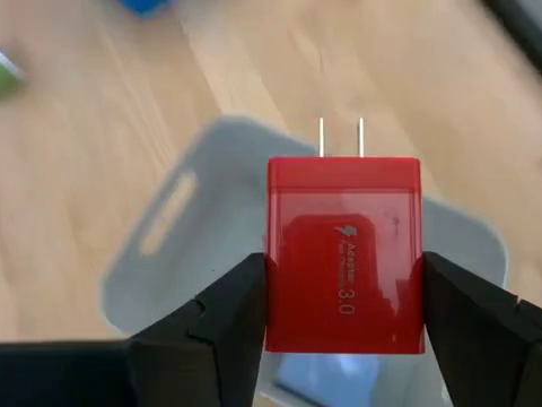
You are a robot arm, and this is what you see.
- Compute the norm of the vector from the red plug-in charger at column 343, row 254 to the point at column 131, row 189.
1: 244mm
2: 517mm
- 1
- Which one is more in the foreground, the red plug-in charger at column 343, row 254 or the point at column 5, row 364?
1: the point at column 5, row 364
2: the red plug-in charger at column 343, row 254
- 1
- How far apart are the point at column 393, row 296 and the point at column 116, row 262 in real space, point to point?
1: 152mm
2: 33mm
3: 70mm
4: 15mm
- 1
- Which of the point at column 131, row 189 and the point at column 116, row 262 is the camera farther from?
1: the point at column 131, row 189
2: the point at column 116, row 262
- 1
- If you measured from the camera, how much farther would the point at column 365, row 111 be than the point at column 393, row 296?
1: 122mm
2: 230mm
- 2
